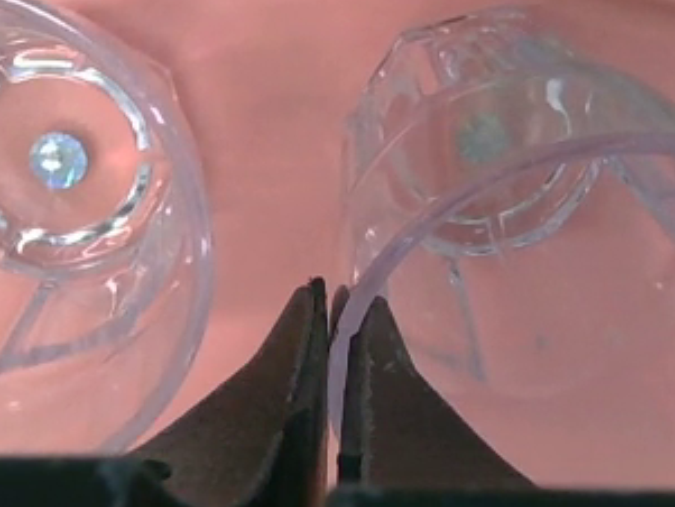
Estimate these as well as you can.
Roughly how far is the spot at pixel column 225, row 252 from the spot at pixel column 516, row 28 in the actual scene (cm)? Number only.
9.3

What's the distance to the spot at pixel column 180, row 395 from the camera position (cm)? Number only.
23.8

Range to the spot at pixel column 32, row 295 (cm)? Number only.
22.6

distance from camera to the spot at pixel column 171, row 256 (cm)? Number only.
22.5

does the spot at pixel column 225, row 252 exceed 40 cm in distance from the camera
Reply YES or NO.
NO

At what distance from the camera does the spot at pixel column 516, row 28 appear (cm)? Number only.
21.4

